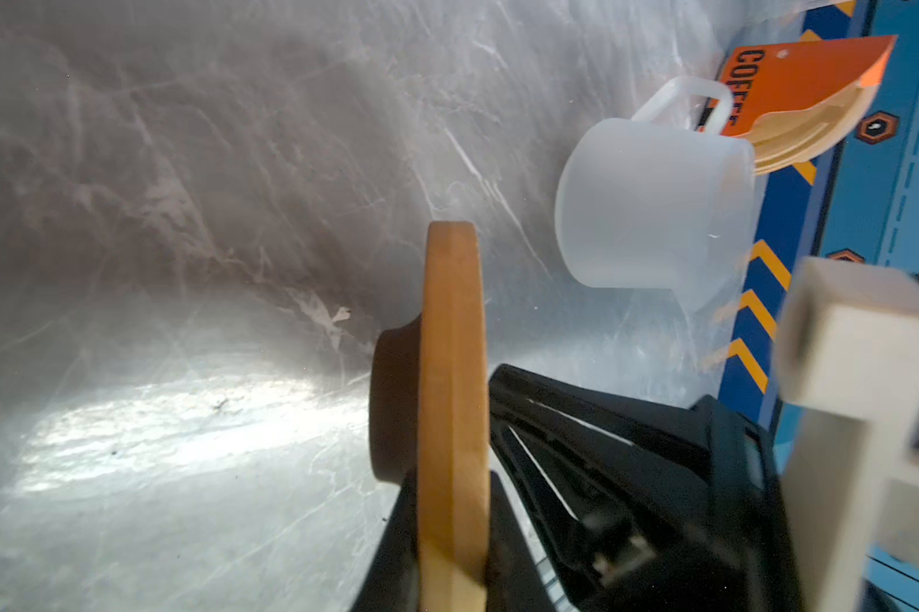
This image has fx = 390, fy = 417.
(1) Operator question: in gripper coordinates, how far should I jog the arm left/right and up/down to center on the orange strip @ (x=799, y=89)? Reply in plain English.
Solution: Aligning the claw with the orange strip @ (x=799, y=89) in the end effector's frame takes 0.311 m right and 0.069 m up.
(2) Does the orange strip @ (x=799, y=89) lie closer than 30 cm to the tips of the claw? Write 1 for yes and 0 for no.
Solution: 0
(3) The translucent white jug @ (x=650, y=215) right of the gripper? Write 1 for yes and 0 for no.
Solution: 1
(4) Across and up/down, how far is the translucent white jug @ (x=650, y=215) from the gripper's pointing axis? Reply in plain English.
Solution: The sideways and vertical offset from the gripper's axis to the translucent white jug @ (x=650, y=215) is 0.108 m right and 0.021 m up.
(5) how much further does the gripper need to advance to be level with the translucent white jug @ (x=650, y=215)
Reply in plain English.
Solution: For the fingertips to be even with the translucent white jug @ (x=650, y=215), the arm must advance 0.133 m.
